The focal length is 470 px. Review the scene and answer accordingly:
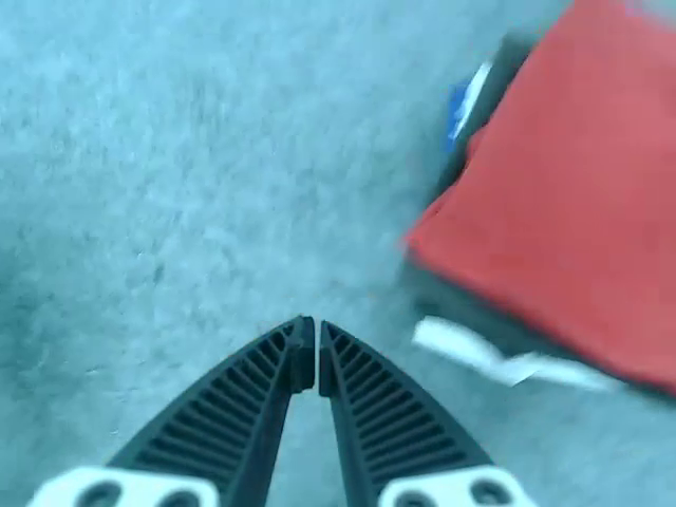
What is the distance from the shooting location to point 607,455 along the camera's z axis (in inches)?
11.71

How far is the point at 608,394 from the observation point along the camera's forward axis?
301 millimetres

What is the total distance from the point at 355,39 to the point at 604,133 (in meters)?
0.17

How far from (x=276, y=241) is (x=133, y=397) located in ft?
0.43

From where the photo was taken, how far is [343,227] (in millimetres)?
306

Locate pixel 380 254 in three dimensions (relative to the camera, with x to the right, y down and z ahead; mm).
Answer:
(21, 0, 305)

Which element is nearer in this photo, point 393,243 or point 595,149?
point 595,149

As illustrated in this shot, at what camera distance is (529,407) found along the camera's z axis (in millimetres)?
299

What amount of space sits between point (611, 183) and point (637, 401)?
0.506ft

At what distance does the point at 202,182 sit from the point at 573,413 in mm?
276

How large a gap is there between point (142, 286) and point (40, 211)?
0.08 metres

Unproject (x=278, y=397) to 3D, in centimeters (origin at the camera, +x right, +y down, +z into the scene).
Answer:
(-1.6, 3.2, 10.8)

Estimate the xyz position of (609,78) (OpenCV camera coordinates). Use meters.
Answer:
(0.127, -0.085, 0.232)

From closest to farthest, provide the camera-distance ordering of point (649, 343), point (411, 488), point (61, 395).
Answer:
point (411, 488)
point (649, 343)
point (61, 395)

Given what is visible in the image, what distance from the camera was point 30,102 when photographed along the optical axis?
309mm

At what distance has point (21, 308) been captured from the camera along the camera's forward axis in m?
0.30

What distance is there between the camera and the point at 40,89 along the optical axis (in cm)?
30.9

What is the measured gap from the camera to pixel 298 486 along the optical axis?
0.29 metres

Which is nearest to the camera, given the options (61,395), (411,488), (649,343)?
(411,488)

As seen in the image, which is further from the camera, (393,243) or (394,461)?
(393,243)

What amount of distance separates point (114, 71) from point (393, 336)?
249 millimetres

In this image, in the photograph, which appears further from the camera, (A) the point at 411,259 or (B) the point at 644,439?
(B) the point at 644,439

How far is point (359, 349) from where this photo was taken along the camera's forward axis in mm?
118
